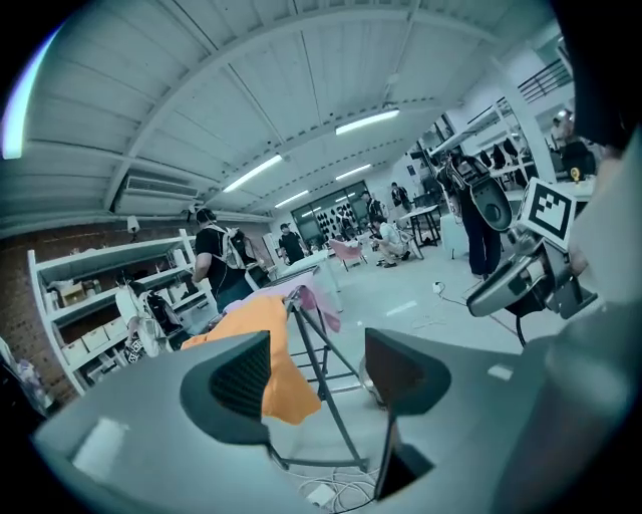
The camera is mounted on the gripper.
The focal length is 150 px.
orange garment (x, y): (276, 351)
the surface at (223, 153) depth (from camera): 1.89 m.
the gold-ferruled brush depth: Not in this picture.
